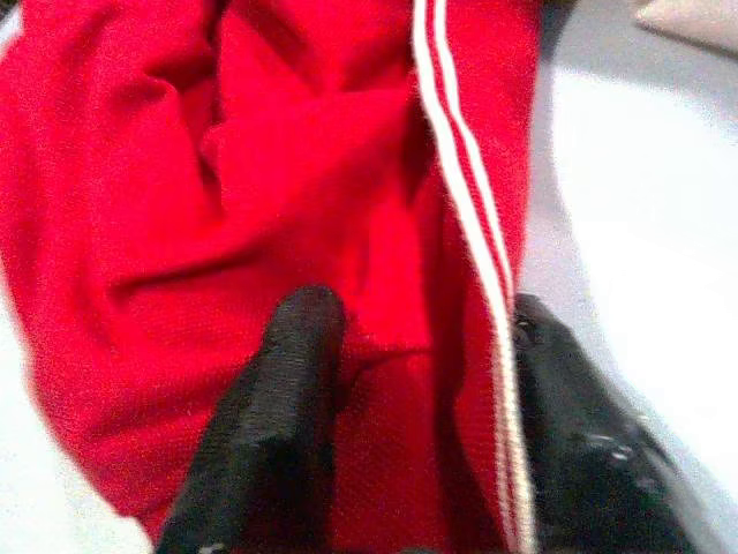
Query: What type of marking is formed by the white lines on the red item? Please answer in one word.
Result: Stripes
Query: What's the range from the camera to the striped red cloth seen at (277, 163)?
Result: Close to 10.7 centimetres.
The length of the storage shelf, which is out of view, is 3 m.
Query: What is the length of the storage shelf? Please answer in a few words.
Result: 3 m
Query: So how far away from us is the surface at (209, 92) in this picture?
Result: Looks like 13.9 centimetres.
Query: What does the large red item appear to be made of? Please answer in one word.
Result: Fabric
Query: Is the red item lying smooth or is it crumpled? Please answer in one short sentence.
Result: The red item is crumpled.
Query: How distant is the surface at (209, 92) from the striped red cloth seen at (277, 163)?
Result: Approximately 5.1 centimetres.
